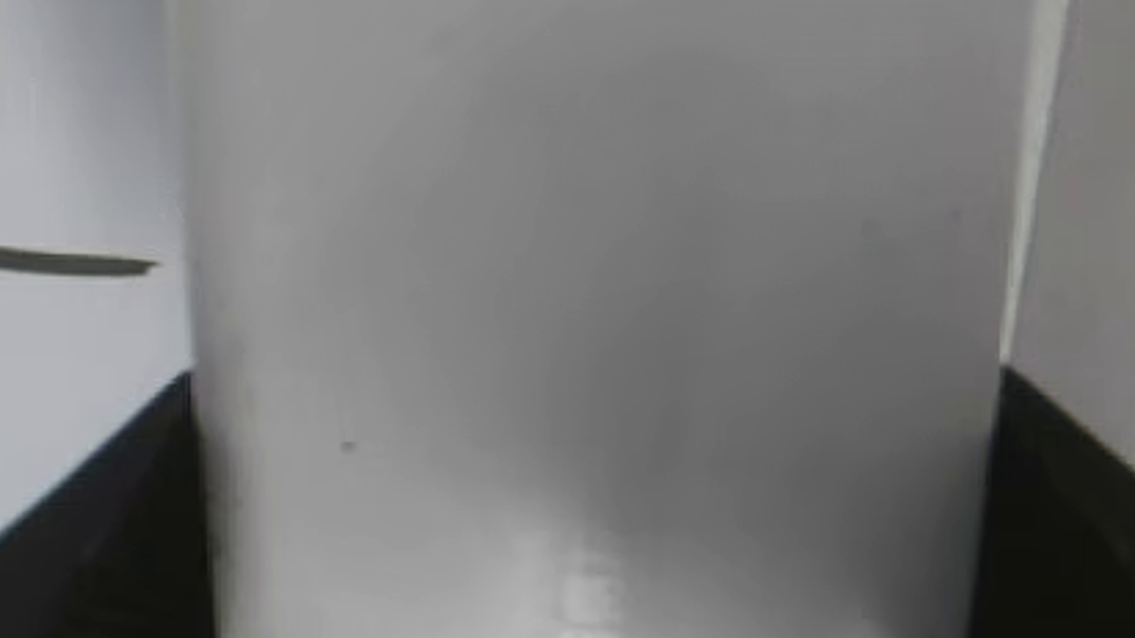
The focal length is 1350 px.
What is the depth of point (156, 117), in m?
0.13
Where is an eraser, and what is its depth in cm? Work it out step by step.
Position in the image: (597, 194)
Opposite edges: (194, 321), (998, 321)
Span in pixels = 998 - 194 = 804 px
Real span: about 5.9 cm
Distance = focal length * real span / span in pixels = 1350 * 5.9 / 804 = 9.9 cm
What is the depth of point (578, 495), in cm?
10.1
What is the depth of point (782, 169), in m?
0.10
